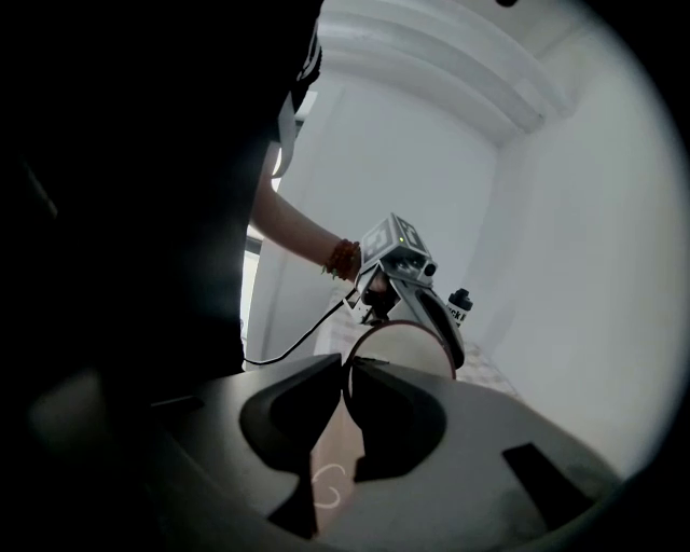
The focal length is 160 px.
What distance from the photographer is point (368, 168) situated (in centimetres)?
68.3

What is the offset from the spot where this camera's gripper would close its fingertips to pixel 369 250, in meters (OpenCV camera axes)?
(0.040, -0.085, 0.117)

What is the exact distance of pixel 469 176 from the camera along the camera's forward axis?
657 millimetres

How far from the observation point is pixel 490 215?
671 millimetres

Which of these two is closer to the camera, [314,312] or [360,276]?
[360,276]

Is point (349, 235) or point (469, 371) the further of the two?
point (349, 235)

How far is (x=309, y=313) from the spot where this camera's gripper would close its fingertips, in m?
0.714

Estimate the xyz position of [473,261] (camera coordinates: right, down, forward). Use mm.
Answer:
(680, -64, 733)

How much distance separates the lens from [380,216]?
0.732 metres

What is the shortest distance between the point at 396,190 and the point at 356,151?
267 mm

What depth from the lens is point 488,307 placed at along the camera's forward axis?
56.3cm

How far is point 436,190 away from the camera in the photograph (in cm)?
68.9

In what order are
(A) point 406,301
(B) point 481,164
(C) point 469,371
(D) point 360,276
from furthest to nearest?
(B) point 481,164 > (C) point 469,371 > (D) point 360,276 > (A) point 406,301

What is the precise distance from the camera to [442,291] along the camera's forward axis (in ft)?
2.621

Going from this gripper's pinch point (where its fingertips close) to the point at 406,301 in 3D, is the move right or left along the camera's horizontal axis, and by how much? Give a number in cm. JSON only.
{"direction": "right", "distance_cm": 7.2}

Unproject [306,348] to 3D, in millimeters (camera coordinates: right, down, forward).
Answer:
(-207, 399, 803)

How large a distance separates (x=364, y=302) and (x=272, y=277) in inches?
25.82

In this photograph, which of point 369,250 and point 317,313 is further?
point 317,313

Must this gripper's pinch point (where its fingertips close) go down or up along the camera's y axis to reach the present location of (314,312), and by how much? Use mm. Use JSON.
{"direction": "down", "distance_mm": 138}

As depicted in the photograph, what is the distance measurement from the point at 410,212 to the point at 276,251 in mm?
659

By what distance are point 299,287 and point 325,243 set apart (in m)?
0.516

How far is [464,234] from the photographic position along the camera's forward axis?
72.8 cm

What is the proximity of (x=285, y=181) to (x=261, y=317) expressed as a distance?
2.325ft

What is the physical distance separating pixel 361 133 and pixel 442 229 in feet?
2.031

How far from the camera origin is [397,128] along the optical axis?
0.627m

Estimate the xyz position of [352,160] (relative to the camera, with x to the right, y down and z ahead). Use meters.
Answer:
(0.029, -0.535, 0.676)

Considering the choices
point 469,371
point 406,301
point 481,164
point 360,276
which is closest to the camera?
point 406,301
